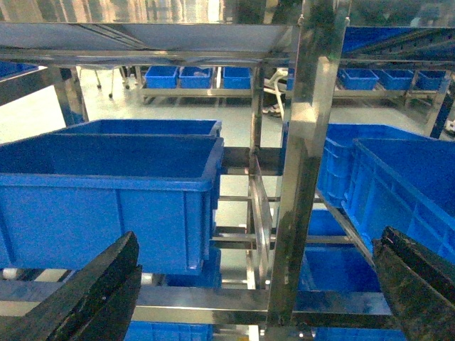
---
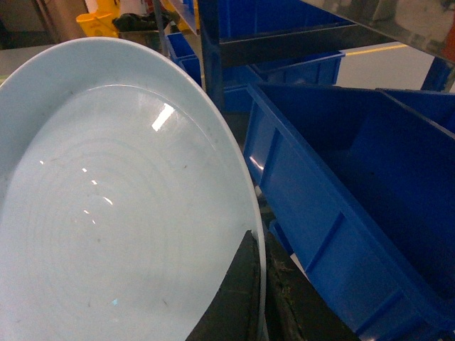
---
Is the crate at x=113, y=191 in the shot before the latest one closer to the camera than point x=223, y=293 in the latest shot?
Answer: No.
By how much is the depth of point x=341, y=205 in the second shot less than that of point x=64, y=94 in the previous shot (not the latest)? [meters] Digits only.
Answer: 0.696
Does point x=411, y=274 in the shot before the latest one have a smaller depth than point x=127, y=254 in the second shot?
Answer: Yes.
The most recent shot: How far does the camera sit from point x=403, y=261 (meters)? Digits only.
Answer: 0.266
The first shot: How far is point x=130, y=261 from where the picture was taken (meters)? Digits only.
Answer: 0.092
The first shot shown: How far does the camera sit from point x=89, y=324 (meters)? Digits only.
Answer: 0.072
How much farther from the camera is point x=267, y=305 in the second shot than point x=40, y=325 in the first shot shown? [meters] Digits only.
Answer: 0.021
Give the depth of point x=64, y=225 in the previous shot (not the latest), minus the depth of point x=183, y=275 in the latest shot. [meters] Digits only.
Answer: 0.331
